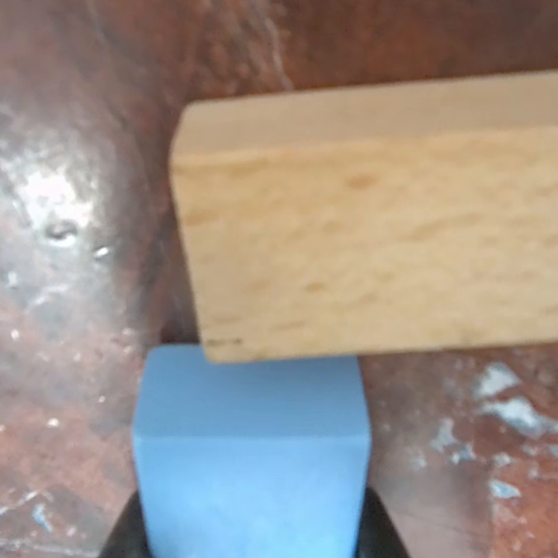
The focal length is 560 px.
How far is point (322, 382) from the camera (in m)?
0.073
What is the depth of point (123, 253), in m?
0.073
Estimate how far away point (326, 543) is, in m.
0.077
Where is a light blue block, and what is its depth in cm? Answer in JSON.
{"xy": [250, 438], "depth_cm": 6.7}
